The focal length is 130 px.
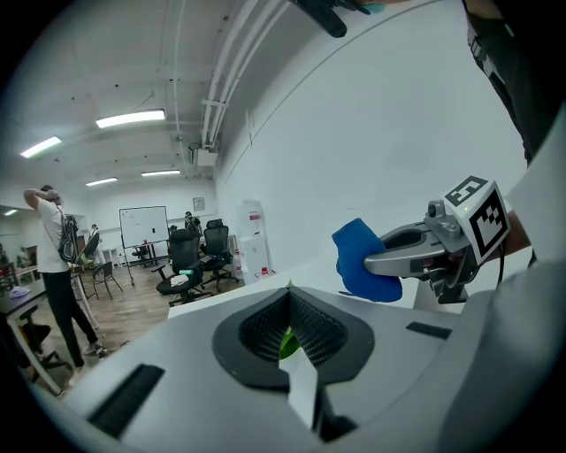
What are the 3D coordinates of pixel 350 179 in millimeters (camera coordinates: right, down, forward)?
(365, -252, 686)

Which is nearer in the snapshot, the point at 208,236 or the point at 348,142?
the point at 348,142

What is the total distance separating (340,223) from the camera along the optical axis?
0.78 m

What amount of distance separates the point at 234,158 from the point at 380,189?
2.27m

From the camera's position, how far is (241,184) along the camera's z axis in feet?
6.49

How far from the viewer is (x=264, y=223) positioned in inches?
61.17

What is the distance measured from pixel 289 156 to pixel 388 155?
0.75 m

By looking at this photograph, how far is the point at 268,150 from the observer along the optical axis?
1276 millimetres

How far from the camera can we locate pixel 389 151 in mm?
495

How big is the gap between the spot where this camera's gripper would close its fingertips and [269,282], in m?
0.62

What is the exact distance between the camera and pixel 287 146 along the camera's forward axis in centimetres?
104.1

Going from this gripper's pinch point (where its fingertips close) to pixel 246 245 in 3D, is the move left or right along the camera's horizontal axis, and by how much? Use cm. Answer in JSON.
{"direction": "left", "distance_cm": 45.9}

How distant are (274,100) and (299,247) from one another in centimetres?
145.2

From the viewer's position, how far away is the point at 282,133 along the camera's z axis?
1.07 meters

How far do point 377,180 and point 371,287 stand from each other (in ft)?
2.01

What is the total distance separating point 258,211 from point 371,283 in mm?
1577

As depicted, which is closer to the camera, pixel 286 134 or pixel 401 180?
pixel 401 180

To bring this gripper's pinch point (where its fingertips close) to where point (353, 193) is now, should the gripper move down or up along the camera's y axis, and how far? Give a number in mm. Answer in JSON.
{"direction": "up", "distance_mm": 225}

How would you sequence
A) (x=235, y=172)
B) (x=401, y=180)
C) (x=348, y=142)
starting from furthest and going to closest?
(x=235, y=172) > (x=348, y=142) > (x=401, y=180)

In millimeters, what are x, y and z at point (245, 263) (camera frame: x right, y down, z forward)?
(-462, 454, 1489)

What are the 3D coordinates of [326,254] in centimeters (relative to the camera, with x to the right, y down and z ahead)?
(28.8, 21.0, 89.6)

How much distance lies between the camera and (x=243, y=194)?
6.465 ft

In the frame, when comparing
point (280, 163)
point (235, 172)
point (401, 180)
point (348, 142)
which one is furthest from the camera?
point (235, 172)

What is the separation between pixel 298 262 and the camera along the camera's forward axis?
116.4cm

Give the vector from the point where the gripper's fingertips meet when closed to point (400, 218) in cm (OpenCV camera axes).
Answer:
(52.4, -7.8, 39.9)

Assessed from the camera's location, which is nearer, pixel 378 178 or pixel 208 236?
pixel 378 178

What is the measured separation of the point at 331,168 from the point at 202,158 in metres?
3.23
